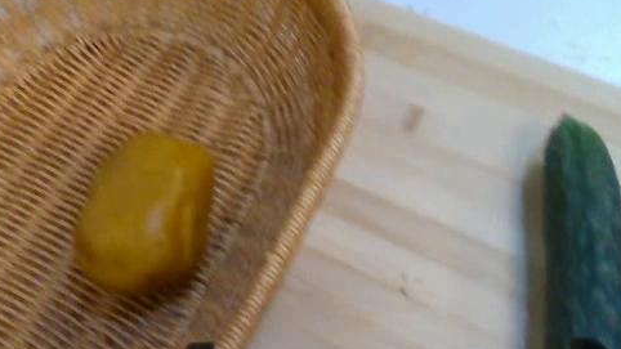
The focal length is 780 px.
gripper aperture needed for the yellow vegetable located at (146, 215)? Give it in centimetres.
6.2 cm.
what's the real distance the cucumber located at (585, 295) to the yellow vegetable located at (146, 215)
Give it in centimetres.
20.8 cm.
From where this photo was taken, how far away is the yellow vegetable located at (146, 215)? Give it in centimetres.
36.6 cm.
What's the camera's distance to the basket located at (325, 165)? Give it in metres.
0.355 m.
